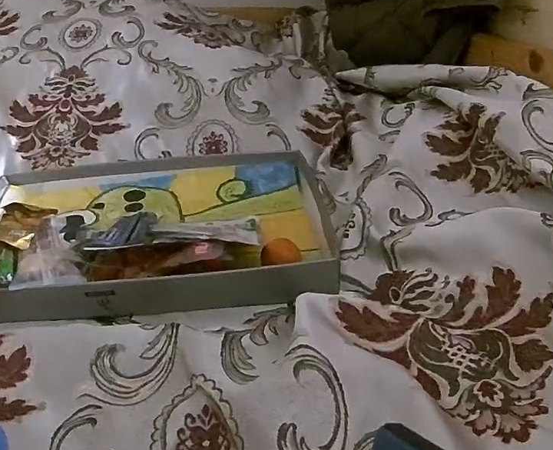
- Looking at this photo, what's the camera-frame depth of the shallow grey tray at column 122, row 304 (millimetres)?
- approx. 424 mm
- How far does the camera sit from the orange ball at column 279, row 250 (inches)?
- approx. 17.8 in
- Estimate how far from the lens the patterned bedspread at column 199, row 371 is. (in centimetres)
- approx. 32.8 cm
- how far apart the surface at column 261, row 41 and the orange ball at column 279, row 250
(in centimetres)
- approx. 68.7 cm
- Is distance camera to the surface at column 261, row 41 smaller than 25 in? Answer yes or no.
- no
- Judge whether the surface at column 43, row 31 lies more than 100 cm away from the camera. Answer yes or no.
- no
